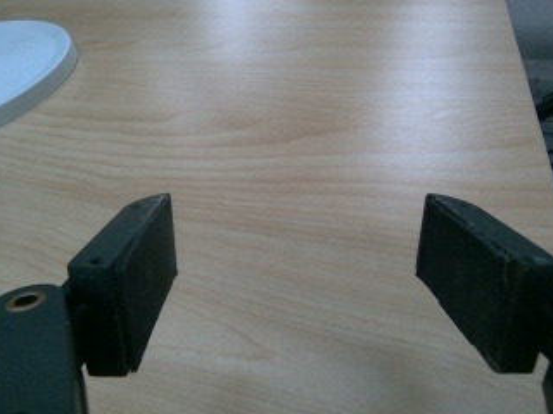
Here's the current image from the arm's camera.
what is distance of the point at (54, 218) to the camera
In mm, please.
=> 182 millimetres
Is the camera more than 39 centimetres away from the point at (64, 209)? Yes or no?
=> No
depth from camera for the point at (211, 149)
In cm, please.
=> 20.8 centimetres
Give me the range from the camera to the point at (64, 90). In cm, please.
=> 27.4 centimetres
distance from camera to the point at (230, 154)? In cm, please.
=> 20.3 centimetres
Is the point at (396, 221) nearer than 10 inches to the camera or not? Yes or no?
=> Yes
